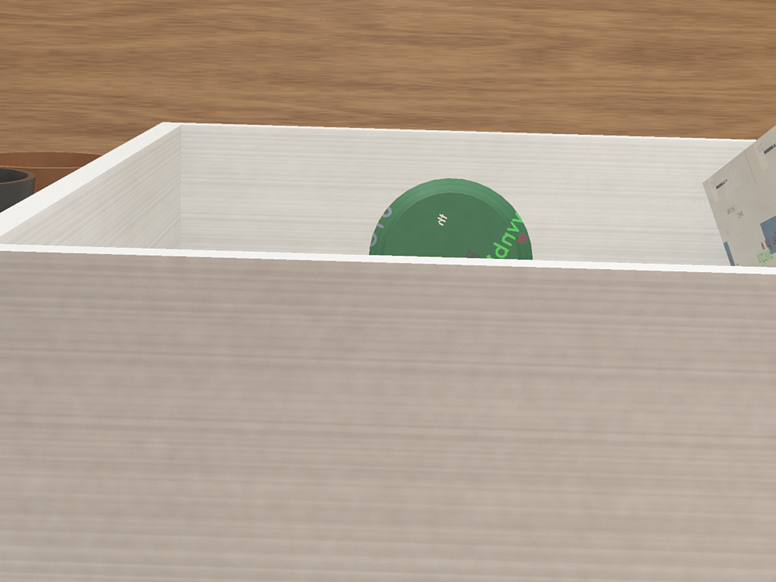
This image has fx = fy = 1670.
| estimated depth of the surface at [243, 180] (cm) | 81.5 |
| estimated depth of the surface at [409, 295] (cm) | 42.9 |
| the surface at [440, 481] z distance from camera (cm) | 43.8 |
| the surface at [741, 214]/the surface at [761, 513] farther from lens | surface at [741, 214] |
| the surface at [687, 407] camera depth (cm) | 43.3 |
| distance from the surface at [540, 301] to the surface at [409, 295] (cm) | 3.4 |
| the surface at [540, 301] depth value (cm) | 42.9 |
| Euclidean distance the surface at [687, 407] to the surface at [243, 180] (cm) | 41.9 |
